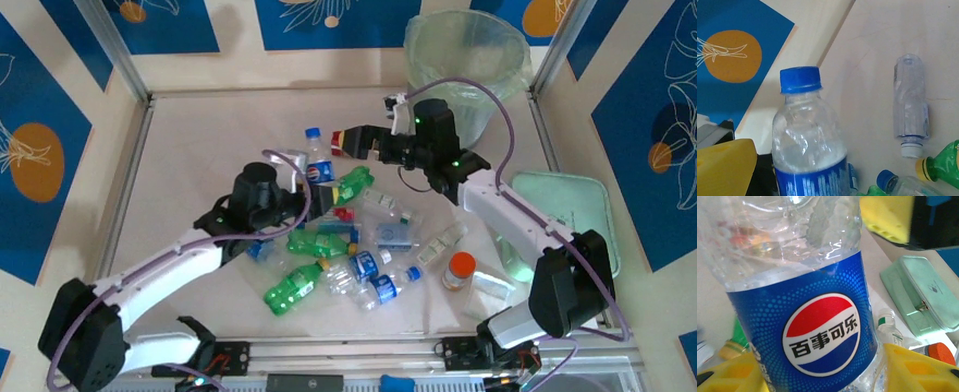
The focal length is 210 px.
Distance from the claw tips to the bottle located at <809, 150> is estimated at 2.5 in.
